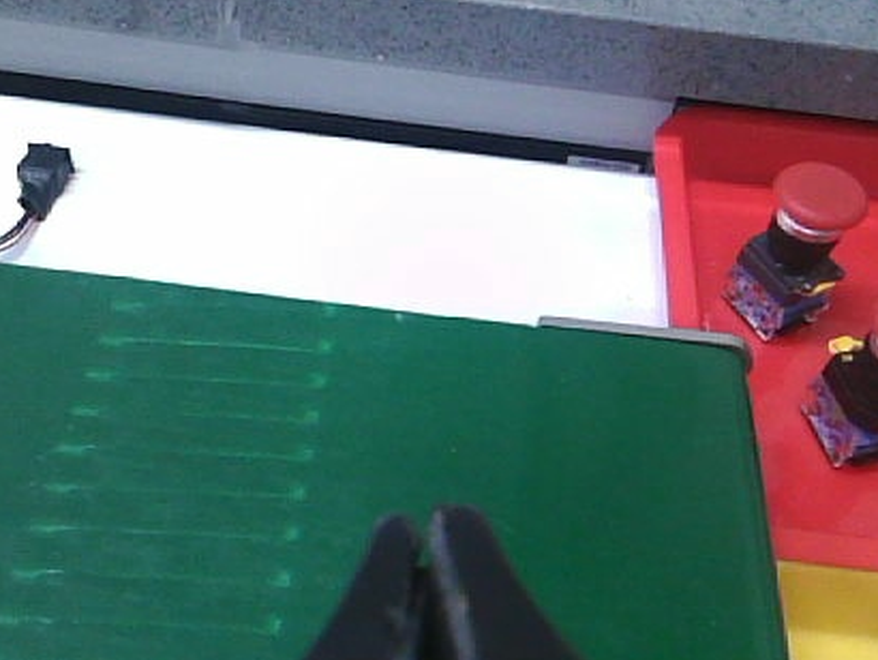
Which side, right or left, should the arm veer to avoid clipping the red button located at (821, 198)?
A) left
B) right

A

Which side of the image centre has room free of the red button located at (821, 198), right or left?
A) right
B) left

B

